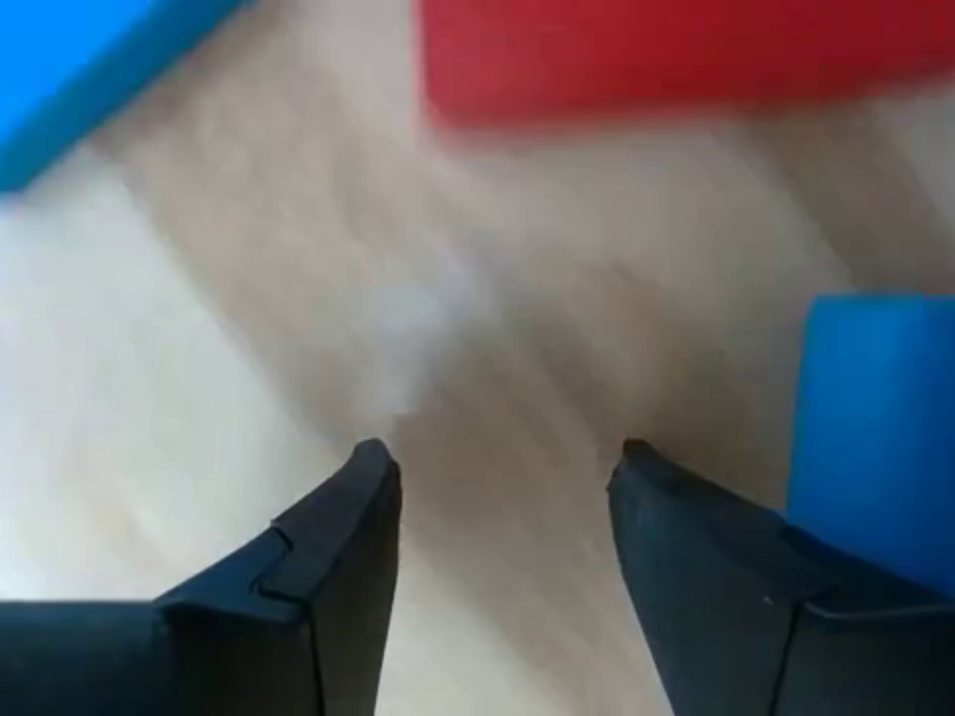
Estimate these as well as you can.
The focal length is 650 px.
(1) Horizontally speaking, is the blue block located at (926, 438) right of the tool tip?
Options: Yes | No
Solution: Yes
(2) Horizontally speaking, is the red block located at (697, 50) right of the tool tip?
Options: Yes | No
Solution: Yes
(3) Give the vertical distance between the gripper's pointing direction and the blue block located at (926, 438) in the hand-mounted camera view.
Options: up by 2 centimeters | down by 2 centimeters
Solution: up by 2 centimeters
